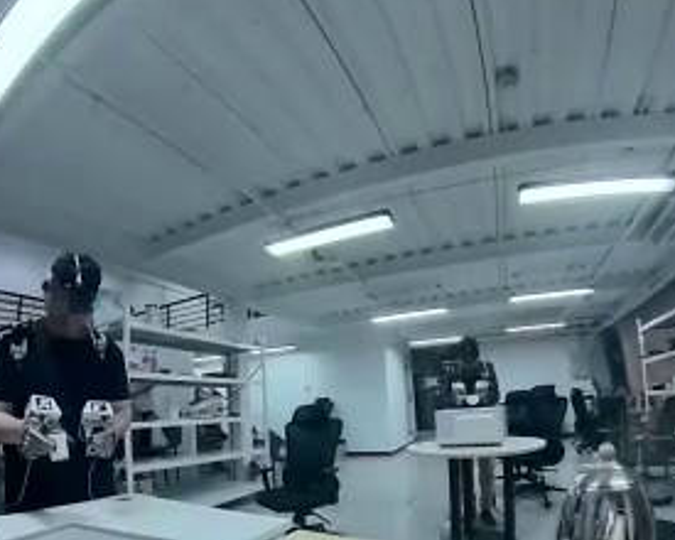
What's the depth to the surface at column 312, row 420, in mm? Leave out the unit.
2811
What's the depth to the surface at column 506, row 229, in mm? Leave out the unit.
4030
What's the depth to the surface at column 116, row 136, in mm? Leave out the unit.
2361
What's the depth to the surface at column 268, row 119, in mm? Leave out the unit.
2462
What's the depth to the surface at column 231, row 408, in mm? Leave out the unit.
4328
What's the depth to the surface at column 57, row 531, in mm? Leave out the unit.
622
